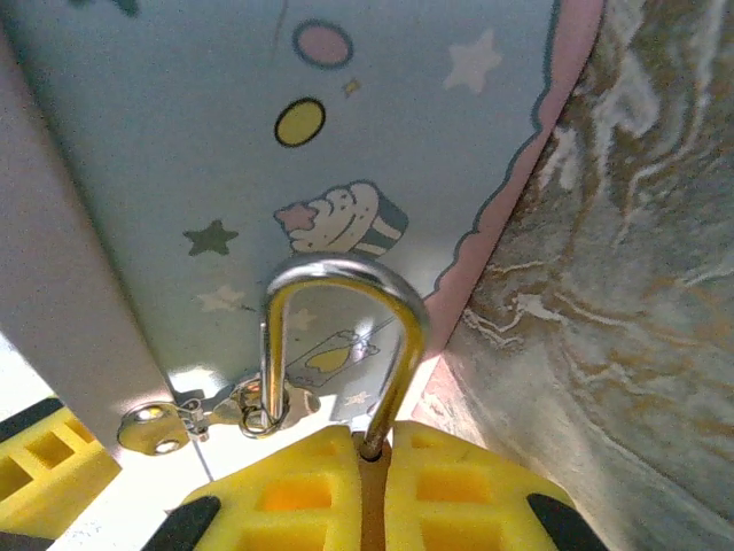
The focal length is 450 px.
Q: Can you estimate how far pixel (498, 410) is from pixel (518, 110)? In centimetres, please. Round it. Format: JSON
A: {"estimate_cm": 6}
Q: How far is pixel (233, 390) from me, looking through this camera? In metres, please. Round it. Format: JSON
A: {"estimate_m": 0.09}
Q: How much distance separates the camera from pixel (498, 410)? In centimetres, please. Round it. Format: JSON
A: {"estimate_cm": 9}
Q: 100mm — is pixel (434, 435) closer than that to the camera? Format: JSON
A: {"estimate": true}
